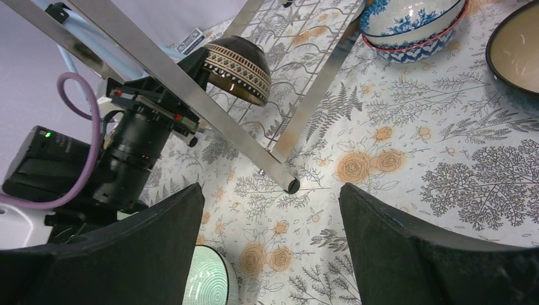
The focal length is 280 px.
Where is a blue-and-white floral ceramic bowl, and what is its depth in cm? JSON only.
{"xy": [399, 22], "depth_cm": 37.1}
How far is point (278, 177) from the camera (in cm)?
33.8
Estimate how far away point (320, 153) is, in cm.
37.3
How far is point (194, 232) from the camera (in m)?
0.135
